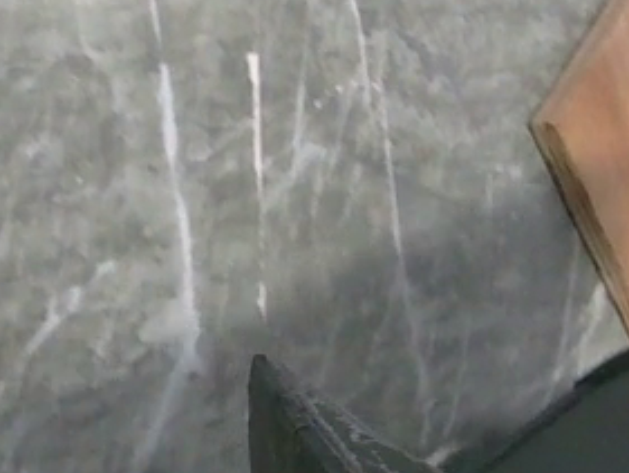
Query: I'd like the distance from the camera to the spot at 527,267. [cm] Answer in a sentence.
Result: In camera coordinates, the spot at 527,267 has a depth of 47 cm.
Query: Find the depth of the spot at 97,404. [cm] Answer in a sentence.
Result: Measured from the camera, the spot at 97,404 is 30 cm away.
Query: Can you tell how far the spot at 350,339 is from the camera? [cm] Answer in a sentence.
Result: Along the camera's viewing axis, the spot at 350,339 is 38 cm out.
